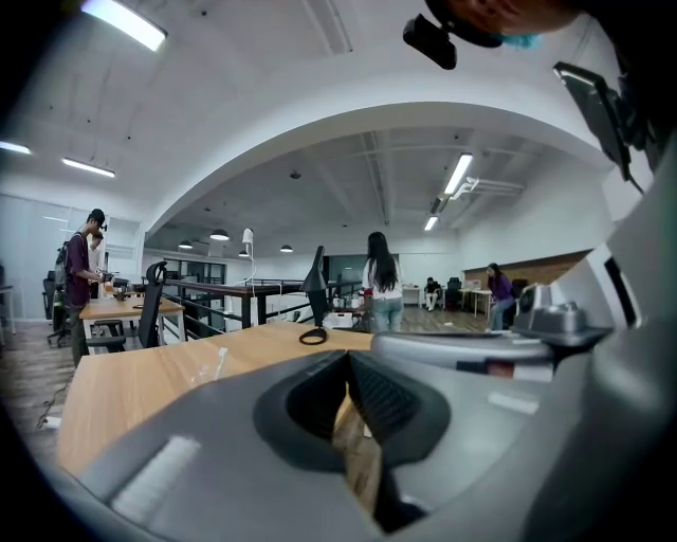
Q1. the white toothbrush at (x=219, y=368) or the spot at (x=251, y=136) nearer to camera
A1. white toothbrush at (x=219, y=368)

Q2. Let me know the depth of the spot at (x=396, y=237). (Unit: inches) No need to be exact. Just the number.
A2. 222

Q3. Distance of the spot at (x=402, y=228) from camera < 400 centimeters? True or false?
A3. False.

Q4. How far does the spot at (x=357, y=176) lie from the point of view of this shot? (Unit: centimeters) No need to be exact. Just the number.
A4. 336

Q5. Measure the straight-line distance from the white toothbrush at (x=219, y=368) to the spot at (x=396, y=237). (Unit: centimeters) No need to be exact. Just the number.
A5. 601

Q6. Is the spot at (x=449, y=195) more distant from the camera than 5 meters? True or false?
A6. False.

